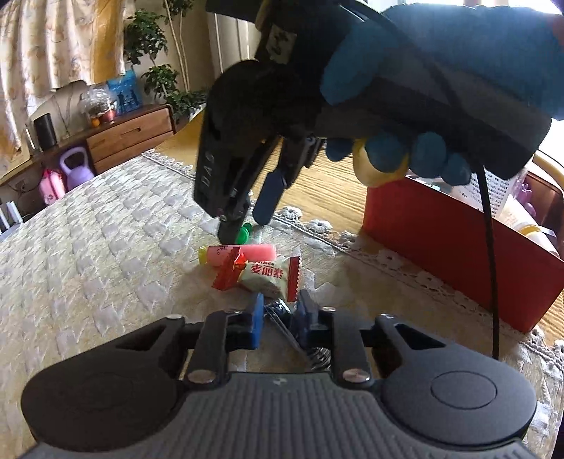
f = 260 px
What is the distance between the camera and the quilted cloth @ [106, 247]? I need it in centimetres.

23.7 centimetres

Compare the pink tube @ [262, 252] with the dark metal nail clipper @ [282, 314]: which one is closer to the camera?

the dark metal nail clipper

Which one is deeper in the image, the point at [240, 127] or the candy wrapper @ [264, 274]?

the candy wrapper @ [264, 274]

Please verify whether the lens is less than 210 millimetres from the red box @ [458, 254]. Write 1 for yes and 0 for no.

1

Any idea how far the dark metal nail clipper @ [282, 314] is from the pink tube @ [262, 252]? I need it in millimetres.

53 millimetres

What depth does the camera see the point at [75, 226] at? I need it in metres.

0.281 metres

